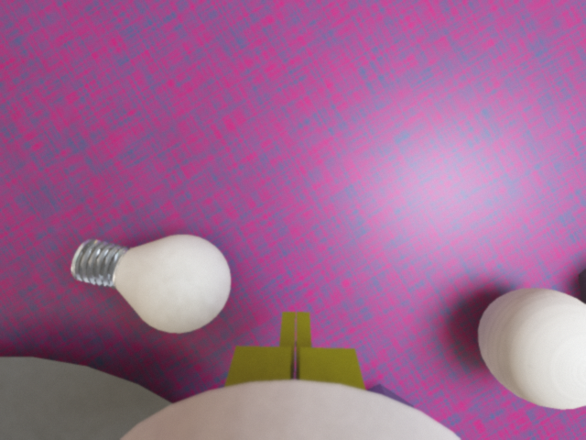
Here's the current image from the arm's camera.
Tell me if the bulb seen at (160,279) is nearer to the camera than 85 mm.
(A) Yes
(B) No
B

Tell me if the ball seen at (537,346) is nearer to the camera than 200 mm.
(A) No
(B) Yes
B

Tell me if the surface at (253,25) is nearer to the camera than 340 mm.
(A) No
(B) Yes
B

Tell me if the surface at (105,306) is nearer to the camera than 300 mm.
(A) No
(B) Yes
B

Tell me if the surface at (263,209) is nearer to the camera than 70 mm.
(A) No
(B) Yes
A

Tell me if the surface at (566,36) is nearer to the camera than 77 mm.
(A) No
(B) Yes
A

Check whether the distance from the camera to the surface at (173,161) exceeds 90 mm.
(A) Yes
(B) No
A

